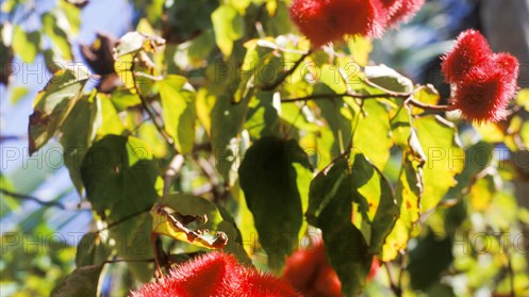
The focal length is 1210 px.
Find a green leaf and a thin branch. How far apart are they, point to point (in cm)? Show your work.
Green leaf: at (340, 225), depth ≈ 86.7 cm
Thin branch: at (366, 97), depth ≈ 86.8 cm
Difference across the image ≈ 9.3 cm
Depth difference = 86.8 - 86.7 = 0.1 cm
Distance = √(difference across the image² + depth difference²) = √(9.3² + 0.1²) = 9.3 cm
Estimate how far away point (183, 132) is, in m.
0.927
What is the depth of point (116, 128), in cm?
93.2
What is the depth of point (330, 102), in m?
0.930
